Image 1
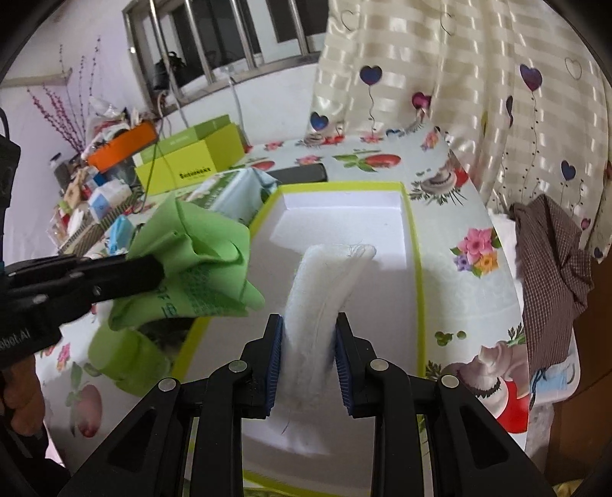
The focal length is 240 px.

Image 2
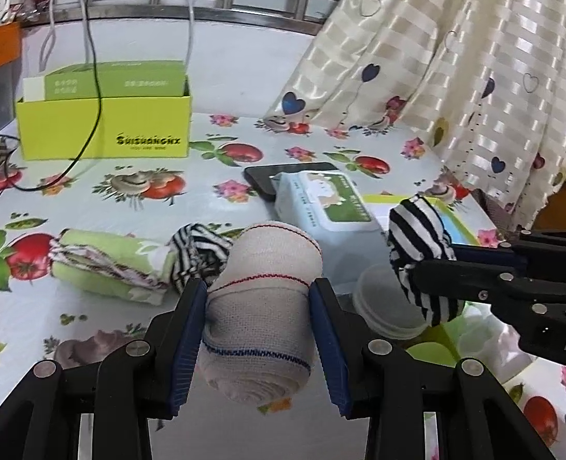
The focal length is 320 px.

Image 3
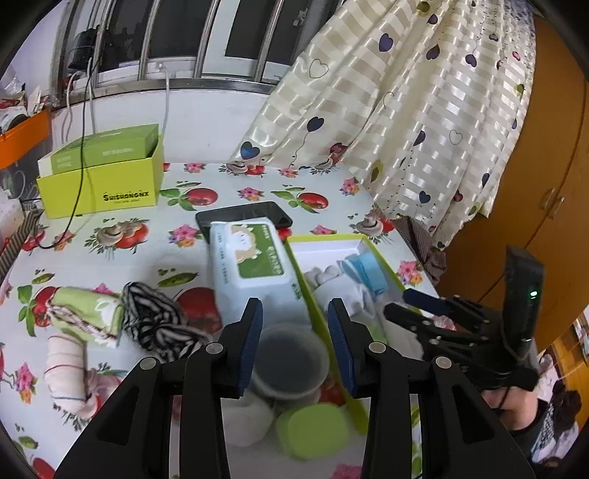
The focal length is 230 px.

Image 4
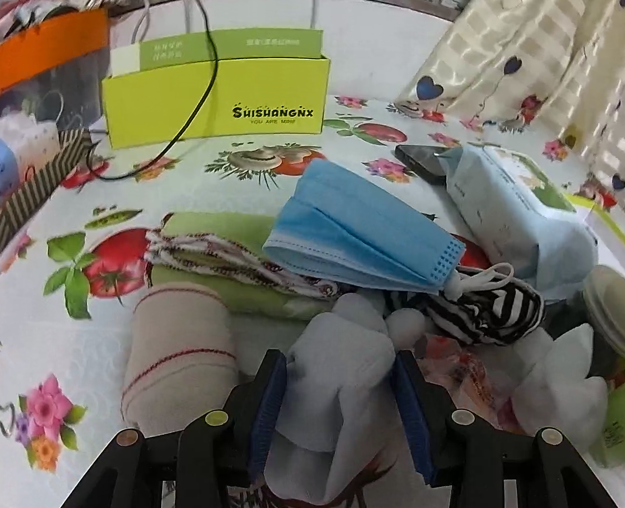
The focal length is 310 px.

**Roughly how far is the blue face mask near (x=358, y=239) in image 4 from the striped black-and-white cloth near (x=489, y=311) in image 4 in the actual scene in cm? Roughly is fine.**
8 centimeters

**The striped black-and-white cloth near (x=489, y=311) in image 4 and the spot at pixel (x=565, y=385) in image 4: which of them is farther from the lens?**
the striped black-and-white cloth near (x=489, y=311) in image 4

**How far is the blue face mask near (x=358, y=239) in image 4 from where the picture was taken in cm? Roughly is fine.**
13 centimeters

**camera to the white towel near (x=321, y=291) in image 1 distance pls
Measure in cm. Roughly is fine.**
13 centimeters

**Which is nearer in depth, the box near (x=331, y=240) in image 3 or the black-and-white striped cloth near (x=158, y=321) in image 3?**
the black-and-white striped cloth

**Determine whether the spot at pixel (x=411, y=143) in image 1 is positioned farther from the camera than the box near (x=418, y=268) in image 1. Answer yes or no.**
yes

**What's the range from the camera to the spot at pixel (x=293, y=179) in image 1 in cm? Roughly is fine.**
35 centimeters

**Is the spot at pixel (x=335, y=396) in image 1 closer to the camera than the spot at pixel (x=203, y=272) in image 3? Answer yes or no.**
yes

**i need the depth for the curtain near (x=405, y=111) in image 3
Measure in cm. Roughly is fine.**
49 centimeters

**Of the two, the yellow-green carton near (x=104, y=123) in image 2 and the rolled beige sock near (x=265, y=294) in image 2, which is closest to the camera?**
the rolled beige sock

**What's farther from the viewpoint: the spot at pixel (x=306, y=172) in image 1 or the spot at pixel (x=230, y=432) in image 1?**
the spot at pixel (x=306, y=172) in image 1

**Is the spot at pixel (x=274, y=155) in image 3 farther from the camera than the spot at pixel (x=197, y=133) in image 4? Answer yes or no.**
yes

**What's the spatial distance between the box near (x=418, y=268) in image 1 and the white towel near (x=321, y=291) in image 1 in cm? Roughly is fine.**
8 centimeters

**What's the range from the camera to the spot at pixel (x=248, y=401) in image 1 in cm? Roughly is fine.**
7 centimeters

